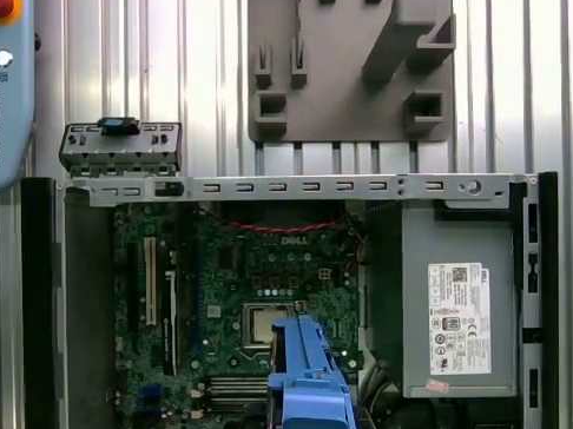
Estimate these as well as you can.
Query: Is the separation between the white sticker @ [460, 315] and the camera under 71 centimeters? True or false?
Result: true
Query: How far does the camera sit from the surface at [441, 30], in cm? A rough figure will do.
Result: 47
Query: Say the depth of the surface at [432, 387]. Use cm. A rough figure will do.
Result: 32
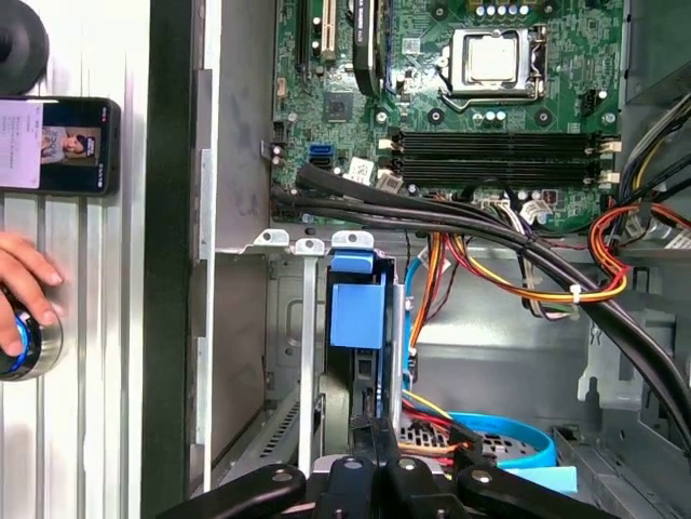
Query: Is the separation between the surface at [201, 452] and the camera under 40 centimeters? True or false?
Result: true
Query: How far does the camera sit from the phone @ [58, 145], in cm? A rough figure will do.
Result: 35
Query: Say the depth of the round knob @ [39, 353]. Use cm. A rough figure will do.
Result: 35
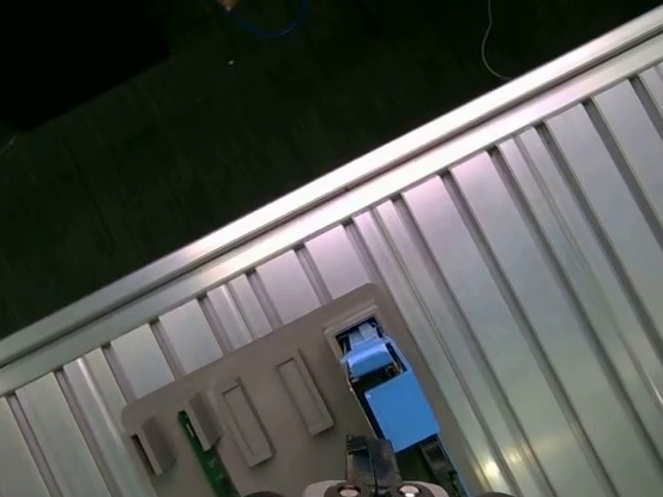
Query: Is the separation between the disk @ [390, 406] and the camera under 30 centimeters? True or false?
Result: true
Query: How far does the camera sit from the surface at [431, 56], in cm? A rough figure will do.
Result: 114
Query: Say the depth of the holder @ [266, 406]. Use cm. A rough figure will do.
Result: 33
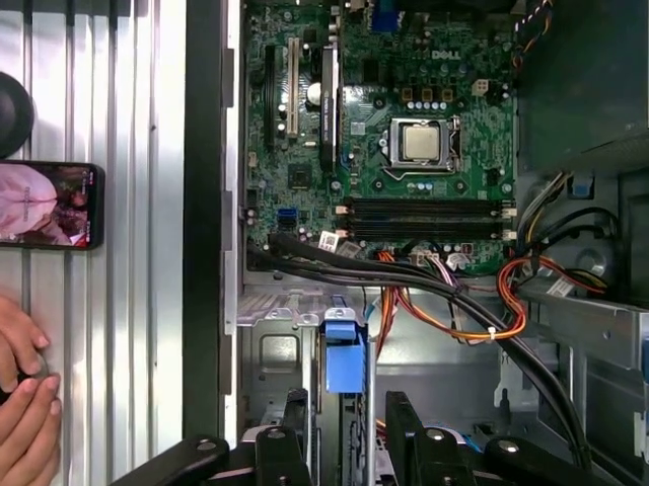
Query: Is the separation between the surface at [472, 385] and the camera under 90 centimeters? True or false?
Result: true
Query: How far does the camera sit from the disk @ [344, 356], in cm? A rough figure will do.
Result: 22
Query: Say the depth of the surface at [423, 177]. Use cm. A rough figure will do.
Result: 36
